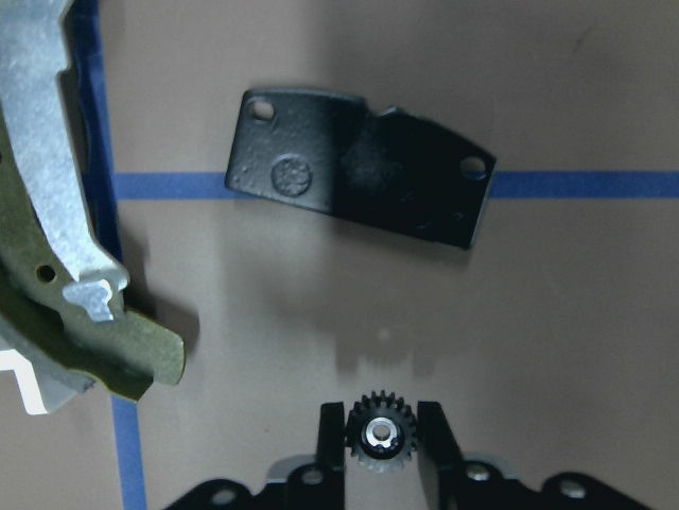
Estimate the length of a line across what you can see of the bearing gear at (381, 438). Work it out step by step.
Real size ≈ 2.4 cm
Opposite edges: (381, 391), (381, 472)
Size in pixels = 472 - 391 = 81 px
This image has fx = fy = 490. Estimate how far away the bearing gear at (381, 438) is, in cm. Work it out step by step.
Distance = focal length * real size / size in pixels = 490 * 2.4 / 81 = 14.5 cm
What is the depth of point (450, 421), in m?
0.197
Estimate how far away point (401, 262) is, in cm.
18.5
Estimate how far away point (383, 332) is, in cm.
19.0
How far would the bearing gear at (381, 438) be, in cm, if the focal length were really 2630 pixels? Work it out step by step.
Distance = focal length * real size / size in pixels = 2630 * 2.4 / 81 = 77.9 cm
